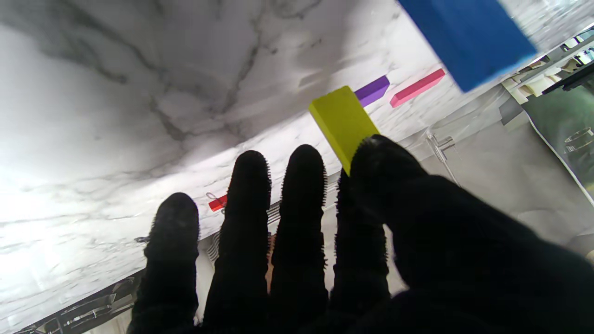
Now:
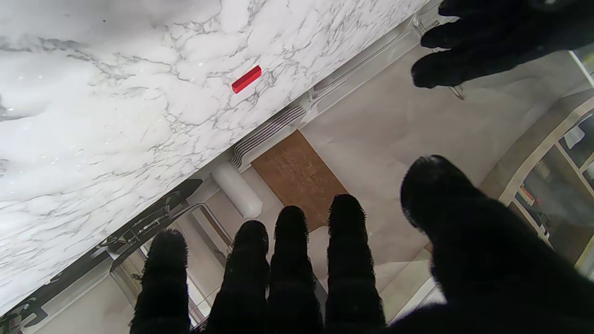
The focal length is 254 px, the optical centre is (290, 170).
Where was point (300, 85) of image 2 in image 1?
hidden
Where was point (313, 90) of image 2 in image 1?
hidden
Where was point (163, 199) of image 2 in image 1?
[108, 286]
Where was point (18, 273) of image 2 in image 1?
out of view
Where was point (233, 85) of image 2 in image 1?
[209, 205]
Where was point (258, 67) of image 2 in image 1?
hidden
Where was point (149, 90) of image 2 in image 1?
[46, 240]
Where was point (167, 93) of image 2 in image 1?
[89, 233]
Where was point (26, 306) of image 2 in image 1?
out of view
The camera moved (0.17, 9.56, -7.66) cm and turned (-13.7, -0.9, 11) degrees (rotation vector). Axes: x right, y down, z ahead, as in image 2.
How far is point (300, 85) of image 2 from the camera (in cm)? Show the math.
Match in image 1: hidden, so can't triangulate
Depth ≈ 59.9 cm
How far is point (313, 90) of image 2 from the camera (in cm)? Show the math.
Match in image 1: hidden, so can't triangulate
Depth ≈ 72.9 cm
